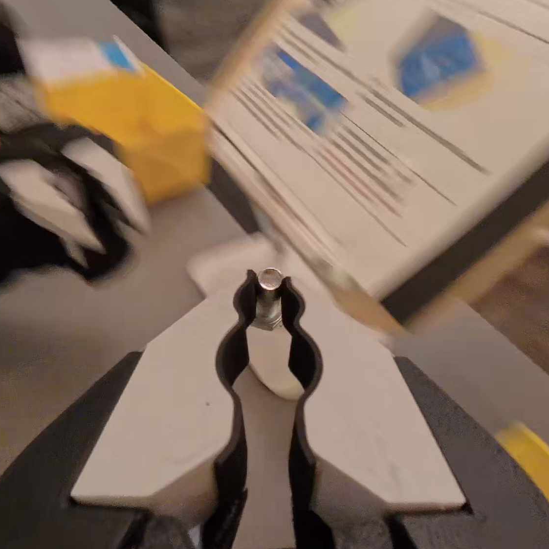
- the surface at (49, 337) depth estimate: 0.42 m
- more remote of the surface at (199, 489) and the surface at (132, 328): the surface at (132, 328)
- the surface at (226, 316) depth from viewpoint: 0.11 m
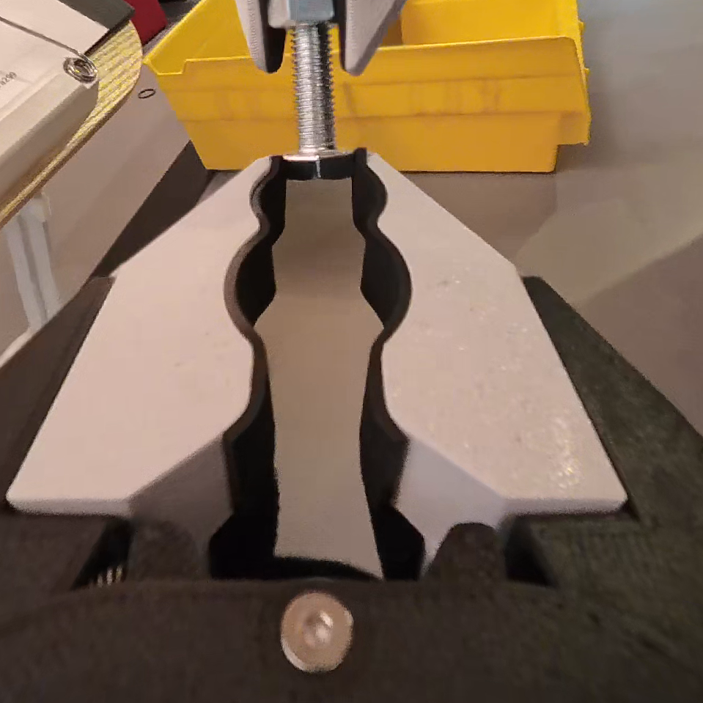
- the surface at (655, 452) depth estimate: 0.07 m
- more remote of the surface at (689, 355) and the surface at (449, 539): the surface at (689, 355)
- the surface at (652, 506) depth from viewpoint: 0.07 m
